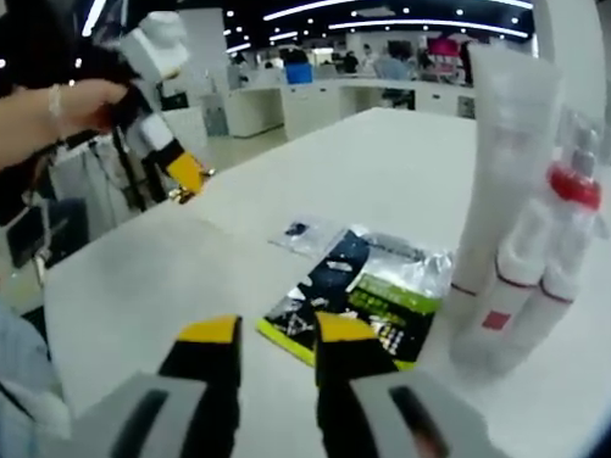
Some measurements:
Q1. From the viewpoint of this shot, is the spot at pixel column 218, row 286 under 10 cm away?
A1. No

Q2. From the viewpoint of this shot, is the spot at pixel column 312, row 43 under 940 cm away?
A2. Yes

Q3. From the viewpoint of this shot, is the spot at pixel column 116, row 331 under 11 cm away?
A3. No

